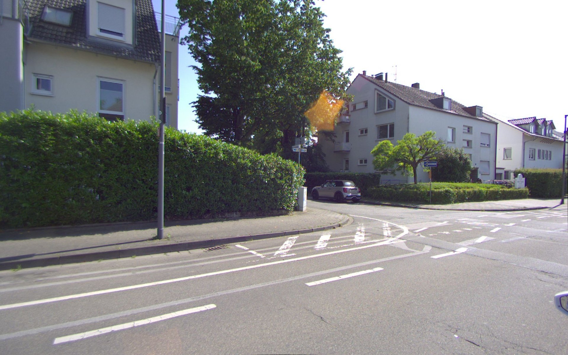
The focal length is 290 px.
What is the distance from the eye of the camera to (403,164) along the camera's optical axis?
2241cm

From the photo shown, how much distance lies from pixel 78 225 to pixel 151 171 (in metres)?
2.30

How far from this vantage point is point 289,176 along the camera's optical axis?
11.6 m

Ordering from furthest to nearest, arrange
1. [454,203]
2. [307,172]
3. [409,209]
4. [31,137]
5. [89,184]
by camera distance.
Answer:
[307,172], [454,203], [409,209], [89,184], [31,137]

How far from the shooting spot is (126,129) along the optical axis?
817 centimetres

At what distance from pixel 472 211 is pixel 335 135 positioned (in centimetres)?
2056

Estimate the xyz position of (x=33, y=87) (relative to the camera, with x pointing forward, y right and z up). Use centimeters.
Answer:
(1127, -977, 344)

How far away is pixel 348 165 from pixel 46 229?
88.3ft

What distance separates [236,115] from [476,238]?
16.0 m

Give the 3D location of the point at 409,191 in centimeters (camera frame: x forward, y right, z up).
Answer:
(1826, 775, -71)

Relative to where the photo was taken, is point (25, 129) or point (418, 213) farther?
point (418, 213)

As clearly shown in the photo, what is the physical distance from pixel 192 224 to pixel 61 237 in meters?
3.06

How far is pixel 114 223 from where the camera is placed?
8267 mm

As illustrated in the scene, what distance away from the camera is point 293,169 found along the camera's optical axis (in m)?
11.9

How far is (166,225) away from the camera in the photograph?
8353 mm

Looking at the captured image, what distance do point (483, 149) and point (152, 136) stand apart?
3488 centimetres

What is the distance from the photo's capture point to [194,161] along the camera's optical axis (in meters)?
9.07

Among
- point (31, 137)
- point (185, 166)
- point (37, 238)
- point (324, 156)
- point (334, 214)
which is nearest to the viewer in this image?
point (37, 238)

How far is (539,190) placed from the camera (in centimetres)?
2467

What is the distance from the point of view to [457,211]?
1308 cm

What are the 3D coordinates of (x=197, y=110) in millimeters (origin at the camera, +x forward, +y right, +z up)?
(18111, -5507, 4109)

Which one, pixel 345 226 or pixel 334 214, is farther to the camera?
pixel 334 214

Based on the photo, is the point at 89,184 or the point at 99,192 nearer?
the point at 89,184
